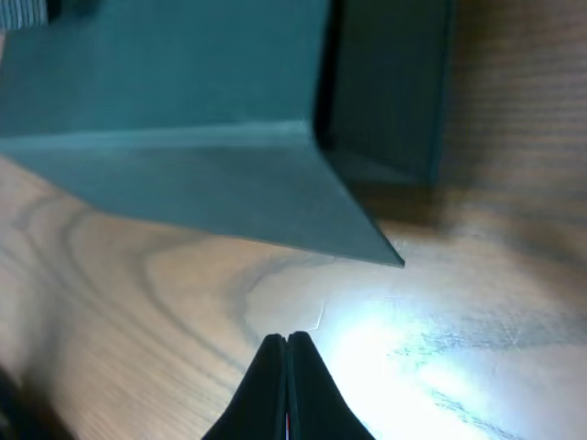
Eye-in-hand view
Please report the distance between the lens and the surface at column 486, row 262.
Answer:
5.7 inches
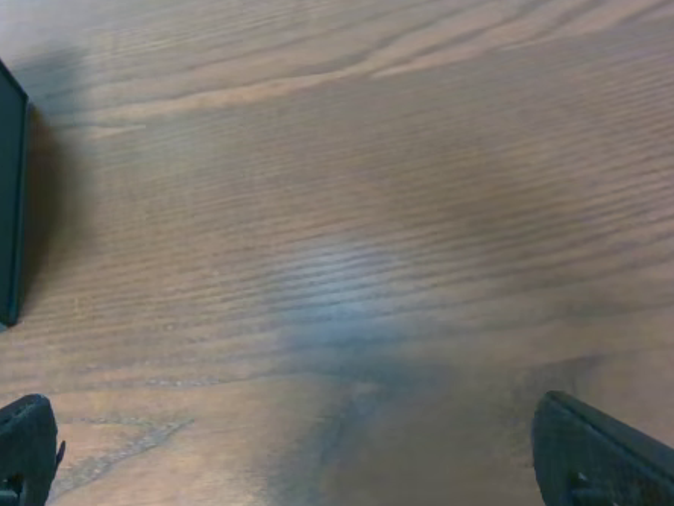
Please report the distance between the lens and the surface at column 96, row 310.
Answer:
8.8 inches
